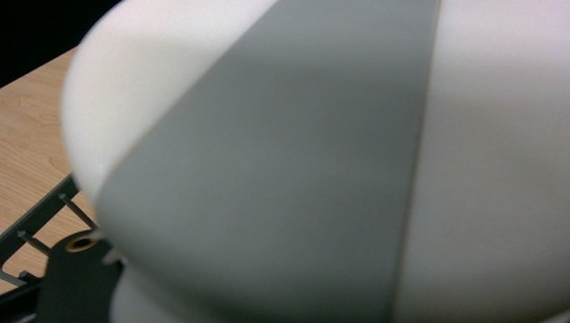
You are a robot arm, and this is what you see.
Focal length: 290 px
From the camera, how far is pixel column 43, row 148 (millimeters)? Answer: 300
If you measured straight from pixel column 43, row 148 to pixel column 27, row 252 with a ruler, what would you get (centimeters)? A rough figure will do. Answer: 13
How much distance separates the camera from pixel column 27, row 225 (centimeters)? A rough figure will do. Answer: 12
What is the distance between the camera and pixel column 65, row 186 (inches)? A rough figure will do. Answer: 5
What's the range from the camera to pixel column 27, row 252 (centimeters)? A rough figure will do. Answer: 22
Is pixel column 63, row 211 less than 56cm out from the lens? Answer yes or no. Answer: yes
